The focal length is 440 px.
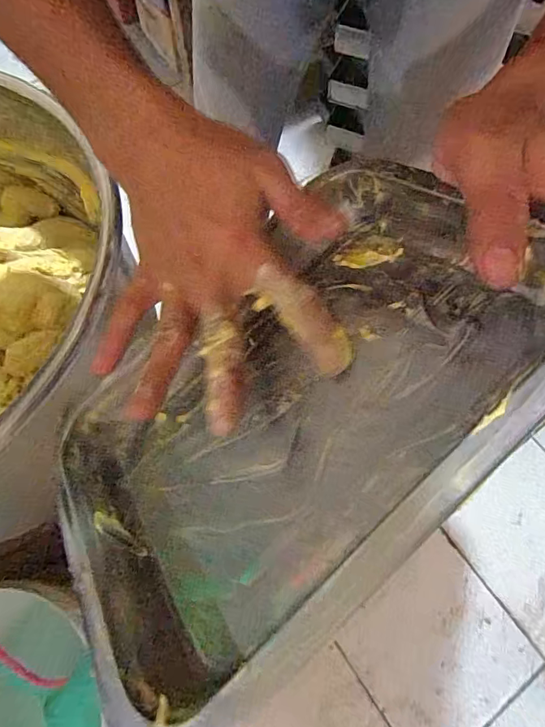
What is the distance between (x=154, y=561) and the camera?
0.22 metres

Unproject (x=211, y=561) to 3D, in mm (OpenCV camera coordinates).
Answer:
(-29, 92, 214)

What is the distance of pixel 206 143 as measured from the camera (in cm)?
24.0

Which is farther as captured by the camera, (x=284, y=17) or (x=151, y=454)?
(x=284, y=17)

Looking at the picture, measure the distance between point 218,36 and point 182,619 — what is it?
577mm

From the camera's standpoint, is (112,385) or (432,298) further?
(112,385)

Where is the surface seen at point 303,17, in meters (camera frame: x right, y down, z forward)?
(0.036, -0.403, 0.493)

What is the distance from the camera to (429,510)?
0.15 metres

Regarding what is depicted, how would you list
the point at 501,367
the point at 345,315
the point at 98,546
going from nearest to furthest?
1. the point at 501,367
2. the point at 98,546
3. the point at 345,315

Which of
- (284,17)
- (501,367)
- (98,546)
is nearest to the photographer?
(501,367)

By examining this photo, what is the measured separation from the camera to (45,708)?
76.0 centimetres

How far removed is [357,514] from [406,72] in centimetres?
51.0

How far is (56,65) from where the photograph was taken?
26.3 centimetres

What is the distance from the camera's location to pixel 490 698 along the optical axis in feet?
2.66

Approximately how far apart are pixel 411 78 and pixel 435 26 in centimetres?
5.1

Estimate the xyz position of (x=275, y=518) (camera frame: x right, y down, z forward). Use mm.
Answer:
(1, 71, 210)

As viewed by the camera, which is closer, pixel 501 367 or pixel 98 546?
pixel 501 367

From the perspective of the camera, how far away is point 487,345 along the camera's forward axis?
0.20 m

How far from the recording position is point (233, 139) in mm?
239

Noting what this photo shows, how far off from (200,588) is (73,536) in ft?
0.22

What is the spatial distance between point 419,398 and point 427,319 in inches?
1.64

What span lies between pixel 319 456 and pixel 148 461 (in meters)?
0.11

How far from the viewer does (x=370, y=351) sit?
0.753ft
